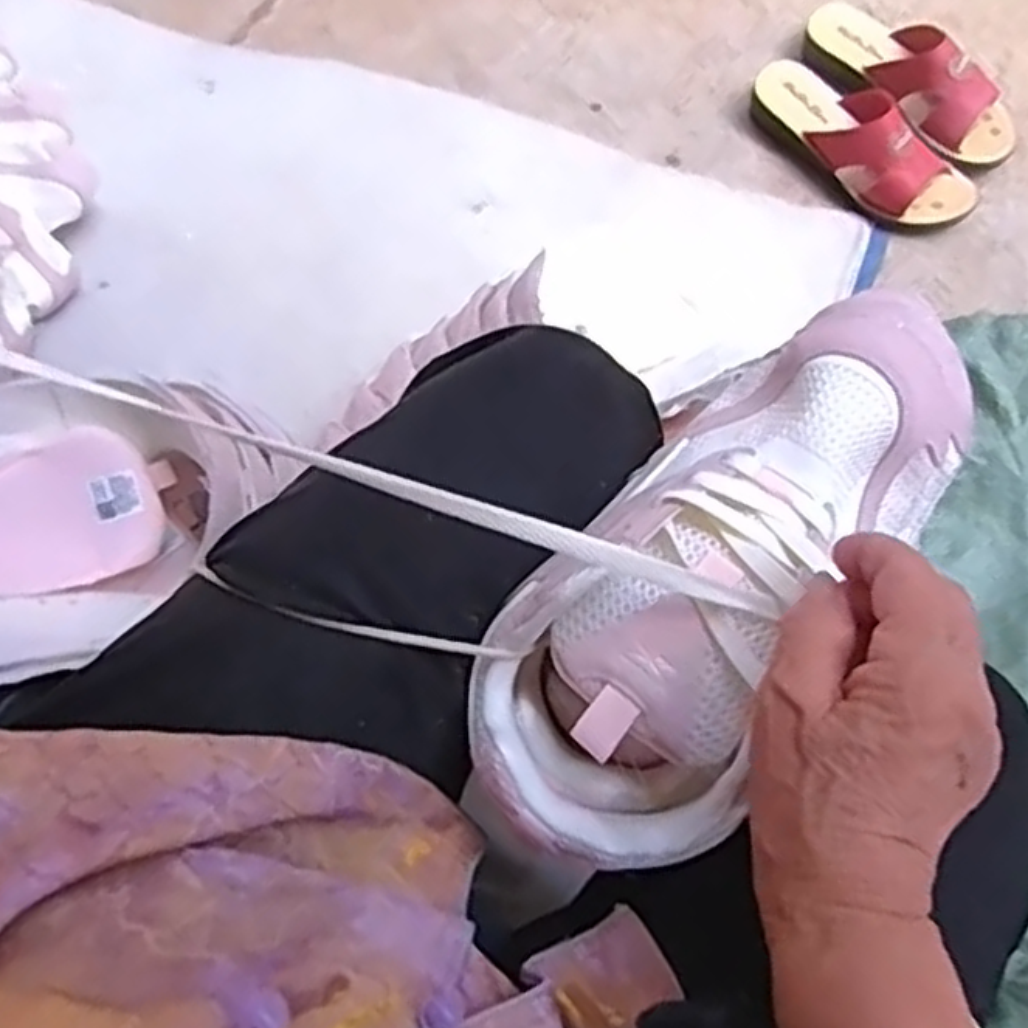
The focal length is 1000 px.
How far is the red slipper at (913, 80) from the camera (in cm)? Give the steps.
Edge pixels: (818, 7), (1012, 153)
Physical span across the line of sight ≈ 23.2 cm
Apparent span = √((1012 - 818)² + (153 - 7)²) = 243 px
Distance from the camera = focal length · physical span / apparent span = 1000 · 23.2 / 243 = 95.5 cm
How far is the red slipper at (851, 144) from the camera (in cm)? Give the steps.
Edge pixels: (769, 63), (956, 222)
Physical span across the line of sight ≈ 22.7 cm
Apparent span = √((956 - 769)² + (222 - 63)²) = 245 px
Distance from the camera = focal length · physical span / apparent span = 1000 · 22.7 / 245 = 92.7 cm
